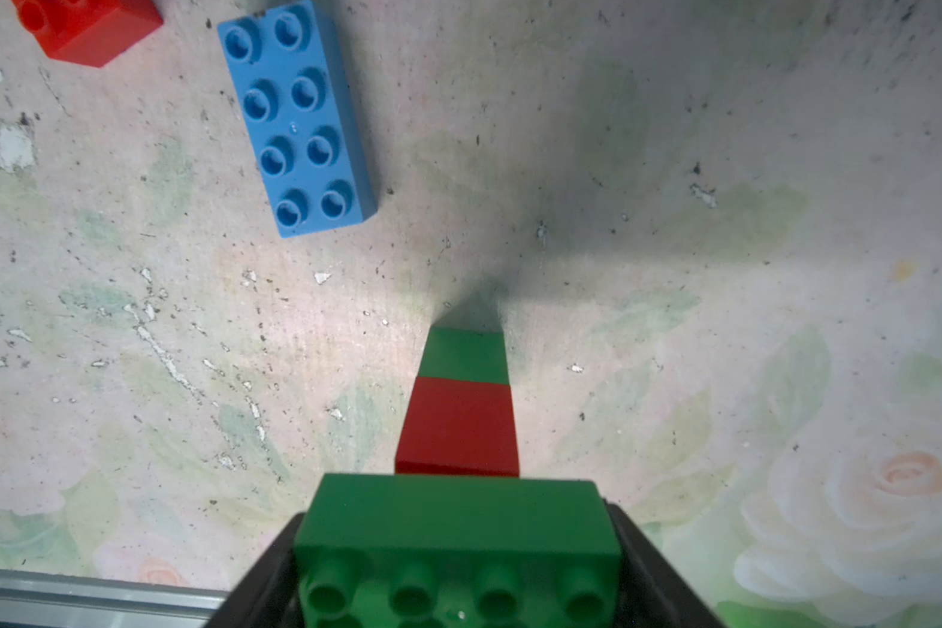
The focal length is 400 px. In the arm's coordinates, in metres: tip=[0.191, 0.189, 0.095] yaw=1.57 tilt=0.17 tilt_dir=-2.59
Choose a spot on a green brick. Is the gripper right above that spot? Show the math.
Green brick: at (458, 520)
Spot straight below the gripper: (448, 523)
Offset right in the picture: about 0.003 m
Offset up in the picture: about 0.015 m
Picture right, in the arm's axes = (cos(yaw), sin(yaw)) = (cos(1.57), sin(1.57)) = (0.001, 1.000)
Picture up, in the arm's axes = (-sin(yaw), cos(yaw)) = (-1.000, 0.001)
Move = offset right * picture right + offset up * picture up = 0.003 * (0.001, 1.000) + 0.015 * (-1.000, 0.001) = (-0.015, 0.003) m
Goal = tip + move = (0.191, 0.189) + (-0.015, 0.003) = (0.176, 0.192) m
Distance to move = sqrt((-0.015)^2 + 0.003^2) = 0.015 m
Lined up (within 0.02 m)? 0.015 < 0.02, so yes
